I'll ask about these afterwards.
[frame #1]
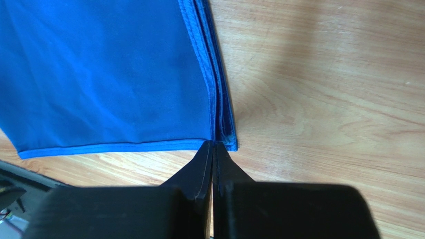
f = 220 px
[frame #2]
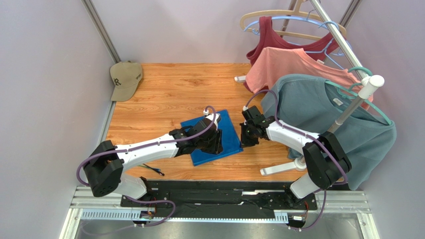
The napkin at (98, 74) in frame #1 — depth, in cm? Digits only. 17.1
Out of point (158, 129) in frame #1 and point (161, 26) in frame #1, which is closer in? point (161, 26) in frame #1
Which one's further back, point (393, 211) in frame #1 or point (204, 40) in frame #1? point (393, 211) in frame #1
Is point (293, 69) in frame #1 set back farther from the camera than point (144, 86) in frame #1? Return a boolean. false
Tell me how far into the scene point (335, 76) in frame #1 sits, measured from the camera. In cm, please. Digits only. 12.2
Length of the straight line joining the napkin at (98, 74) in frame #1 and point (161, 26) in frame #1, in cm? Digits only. 7.0
